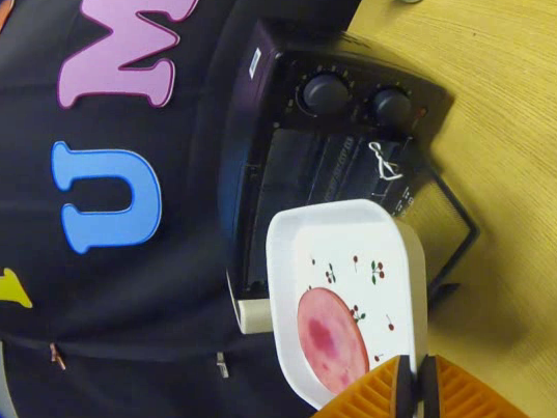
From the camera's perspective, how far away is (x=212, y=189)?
856 mm

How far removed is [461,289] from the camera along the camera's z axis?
28.5 centimetres

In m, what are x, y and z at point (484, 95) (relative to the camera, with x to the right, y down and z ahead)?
(0.182, -0.128, 0.260)

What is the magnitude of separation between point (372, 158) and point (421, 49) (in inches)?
7.28

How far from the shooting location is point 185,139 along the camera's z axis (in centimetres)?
77.1

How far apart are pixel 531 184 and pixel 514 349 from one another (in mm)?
168

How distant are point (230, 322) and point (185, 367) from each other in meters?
0.26

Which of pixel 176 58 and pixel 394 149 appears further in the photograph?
pixel 176 58

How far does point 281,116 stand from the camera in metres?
0.27

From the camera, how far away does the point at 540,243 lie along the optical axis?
200 mm

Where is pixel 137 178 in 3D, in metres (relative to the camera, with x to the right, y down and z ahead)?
(-0.367, -0.085, 0.805)

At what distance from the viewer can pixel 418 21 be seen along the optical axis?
36.5 cm

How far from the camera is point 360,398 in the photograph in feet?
0.33

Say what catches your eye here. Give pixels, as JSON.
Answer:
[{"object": "food slice", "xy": [330, 339]}, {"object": "toaster oven", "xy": [330, 135]}, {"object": "plate", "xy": [347, 251]}]

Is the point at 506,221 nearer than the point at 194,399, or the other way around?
the point at 506,221

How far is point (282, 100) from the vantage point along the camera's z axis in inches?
10.21

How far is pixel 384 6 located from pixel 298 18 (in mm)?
233

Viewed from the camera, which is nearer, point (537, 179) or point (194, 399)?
point (537, 179)
